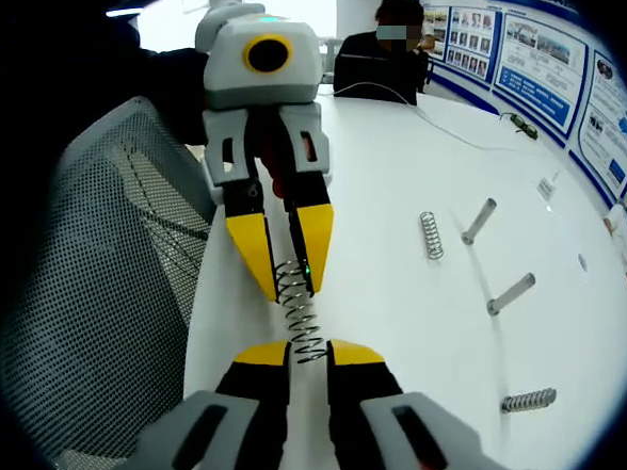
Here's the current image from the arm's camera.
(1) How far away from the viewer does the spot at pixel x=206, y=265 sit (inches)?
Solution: The spot at pixel x=206, y=265 sits about 7.6 inches away.
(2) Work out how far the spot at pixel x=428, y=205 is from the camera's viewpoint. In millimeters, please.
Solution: Estimated at 242 millimeters.
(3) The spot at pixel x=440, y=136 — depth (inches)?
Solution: Depth: 14.5 inches.
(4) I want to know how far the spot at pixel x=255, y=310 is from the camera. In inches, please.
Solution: It's roughly 6.6 inches from the lens.
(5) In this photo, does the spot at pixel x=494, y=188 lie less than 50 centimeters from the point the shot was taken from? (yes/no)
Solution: Yes.
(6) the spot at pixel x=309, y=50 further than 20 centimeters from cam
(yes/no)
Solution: No.
